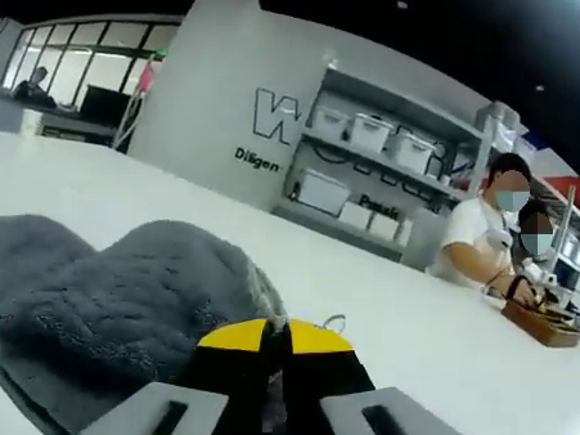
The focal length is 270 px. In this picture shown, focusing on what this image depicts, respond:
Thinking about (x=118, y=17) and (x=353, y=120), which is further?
(x=118, y=17)

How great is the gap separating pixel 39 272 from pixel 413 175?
211.9 centimetres

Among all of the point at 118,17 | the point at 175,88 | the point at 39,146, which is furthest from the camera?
the point at 118,17

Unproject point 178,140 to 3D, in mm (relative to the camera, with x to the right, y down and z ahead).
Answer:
(-1147, -782, 2555)

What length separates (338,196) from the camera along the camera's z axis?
7.290ft

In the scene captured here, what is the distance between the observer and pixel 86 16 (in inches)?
105.08

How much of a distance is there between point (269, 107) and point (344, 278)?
2.361 metres

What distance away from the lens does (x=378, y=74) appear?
2419mm

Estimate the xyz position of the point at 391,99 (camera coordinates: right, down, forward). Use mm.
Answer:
(886, -979, 2051)

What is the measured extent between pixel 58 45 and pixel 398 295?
19.862 feet

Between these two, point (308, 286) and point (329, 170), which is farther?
point (329, 170)

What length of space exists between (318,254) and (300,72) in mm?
2384

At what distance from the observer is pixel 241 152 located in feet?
8.526

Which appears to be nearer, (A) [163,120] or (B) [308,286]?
(B) [308,286]

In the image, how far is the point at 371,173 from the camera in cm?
254.2

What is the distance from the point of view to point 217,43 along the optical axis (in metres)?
2.371

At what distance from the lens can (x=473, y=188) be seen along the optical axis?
1833 millimetres

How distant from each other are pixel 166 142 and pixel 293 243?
2.437 m

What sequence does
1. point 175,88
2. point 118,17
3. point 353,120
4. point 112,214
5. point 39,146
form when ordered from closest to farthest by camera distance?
point 112,214, point 39,146, point 353,120, point 175,88, point 118,17

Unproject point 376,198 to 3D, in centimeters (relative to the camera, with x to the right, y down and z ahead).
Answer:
(84.6, -17.2, 257.4)

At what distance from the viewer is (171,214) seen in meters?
0.493

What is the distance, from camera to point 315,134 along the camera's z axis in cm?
196.7

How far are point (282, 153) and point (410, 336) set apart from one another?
2389 mm
